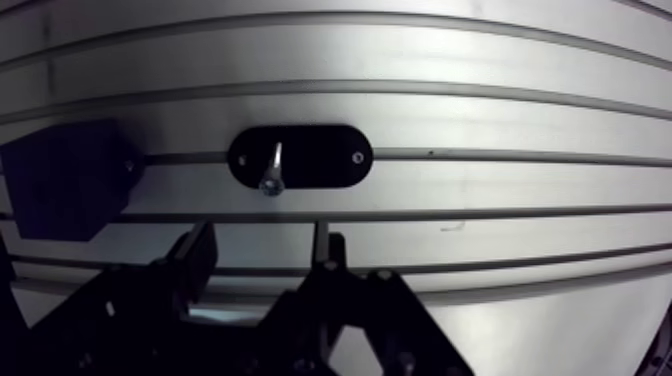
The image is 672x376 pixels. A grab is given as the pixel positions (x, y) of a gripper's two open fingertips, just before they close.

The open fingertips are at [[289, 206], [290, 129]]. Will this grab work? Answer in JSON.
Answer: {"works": true}

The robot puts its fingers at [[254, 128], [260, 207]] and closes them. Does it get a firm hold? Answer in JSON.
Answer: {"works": true}

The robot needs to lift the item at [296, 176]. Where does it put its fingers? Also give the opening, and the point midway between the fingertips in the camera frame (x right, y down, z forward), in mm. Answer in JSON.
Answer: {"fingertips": [[267, 121], [297, 209]], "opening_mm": 65, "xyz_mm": [-33, -21, 257]}

